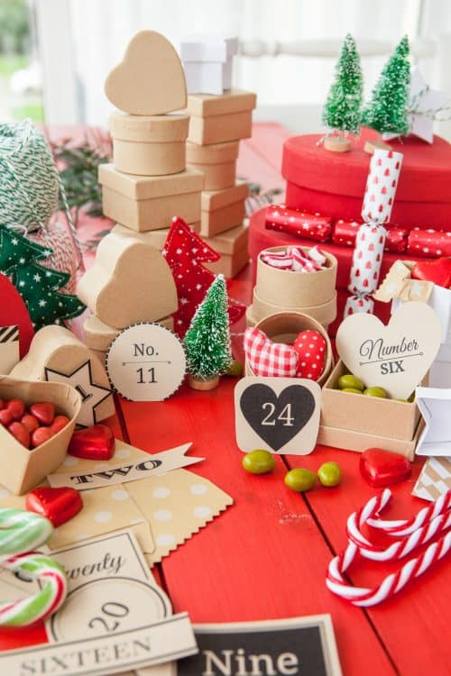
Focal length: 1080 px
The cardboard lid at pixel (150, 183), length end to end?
8.2 centimetres.
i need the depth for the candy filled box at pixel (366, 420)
71.2 centimetres.
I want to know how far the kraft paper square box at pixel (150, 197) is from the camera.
84.7 centimetres.
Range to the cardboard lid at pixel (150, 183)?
84.2 centimetres.
